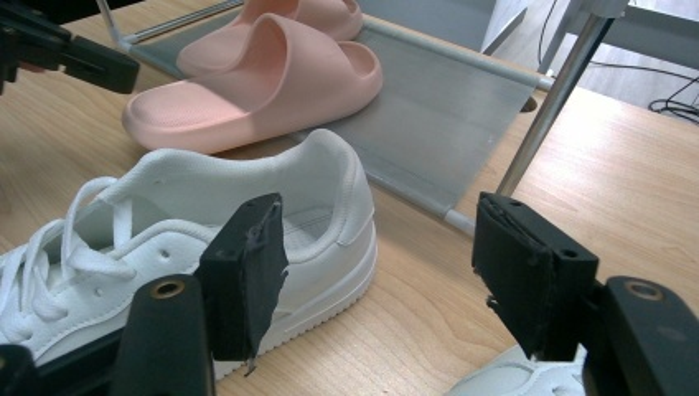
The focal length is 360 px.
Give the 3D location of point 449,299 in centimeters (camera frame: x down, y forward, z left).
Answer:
(6.9, 24.1, -6.8)

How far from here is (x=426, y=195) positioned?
295mm

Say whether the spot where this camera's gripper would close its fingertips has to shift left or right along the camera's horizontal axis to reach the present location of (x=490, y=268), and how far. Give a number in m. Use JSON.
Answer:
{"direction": "right", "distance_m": 0.028}

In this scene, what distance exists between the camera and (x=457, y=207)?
29.3 centimetres

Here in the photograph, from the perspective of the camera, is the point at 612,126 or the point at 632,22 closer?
the point at 612,126

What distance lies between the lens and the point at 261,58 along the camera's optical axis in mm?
352

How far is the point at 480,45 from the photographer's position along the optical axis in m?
1.666

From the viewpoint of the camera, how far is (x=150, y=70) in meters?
0.416

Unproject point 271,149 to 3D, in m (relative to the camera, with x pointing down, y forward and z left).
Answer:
(-0.045, 0.333, 0.072)

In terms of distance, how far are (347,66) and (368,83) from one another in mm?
31

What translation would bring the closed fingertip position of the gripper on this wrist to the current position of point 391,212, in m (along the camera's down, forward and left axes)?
(0.005, 0.177, -0.026)

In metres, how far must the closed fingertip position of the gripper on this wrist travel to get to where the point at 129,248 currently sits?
0.104

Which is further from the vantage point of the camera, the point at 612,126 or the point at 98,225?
the point at 612,126

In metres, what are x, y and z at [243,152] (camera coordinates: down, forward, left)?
(-0.041, 0.328, 0.097)

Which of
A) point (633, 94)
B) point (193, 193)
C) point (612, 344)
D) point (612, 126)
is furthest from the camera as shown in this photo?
point (633, 94)

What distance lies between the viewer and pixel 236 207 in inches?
8.53

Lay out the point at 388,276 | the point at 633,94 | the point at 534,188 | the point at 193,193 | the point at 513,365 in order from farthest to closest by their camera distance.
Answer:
1. the point at 633,94
2. the point at 534,188
3. the point at 388,276
4. the point at 193,193
5. the point at 513,365

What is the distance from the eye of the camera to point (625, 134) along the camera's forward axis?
0.372m

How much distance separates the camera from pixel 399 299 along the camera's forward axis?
0.239 meters

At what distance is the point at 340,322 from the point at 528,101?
33.2 cm

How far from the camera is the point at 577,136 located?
1.204ft

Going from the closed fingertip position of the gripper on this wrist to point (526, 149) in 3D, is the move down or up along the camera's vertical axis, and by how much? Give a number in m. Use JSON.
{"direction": "up", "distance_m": 0.035}

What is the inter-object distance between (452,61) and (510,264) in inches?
16.60

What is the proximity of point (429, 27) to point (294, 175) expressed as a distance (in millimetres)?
1793

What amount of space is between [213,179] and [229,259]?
0.434 feet

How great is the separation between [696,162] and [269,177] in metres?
0.409
